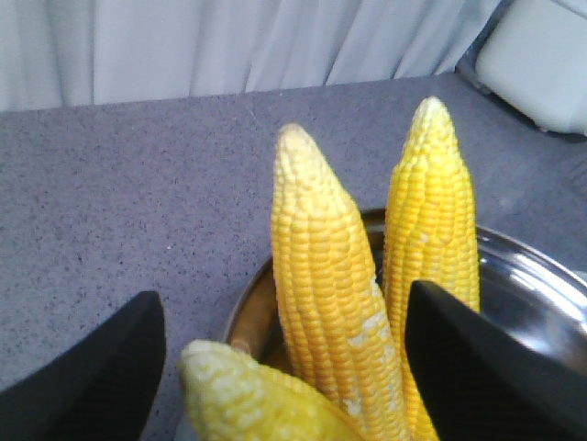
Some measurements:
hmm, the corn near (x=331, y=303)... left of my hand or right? Right.
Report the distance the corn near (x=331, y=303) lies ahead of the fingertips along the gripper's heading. 2.1 in.
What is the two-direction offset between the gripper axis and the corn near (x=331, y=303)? 0.8 in to the right and 1.3 in down.
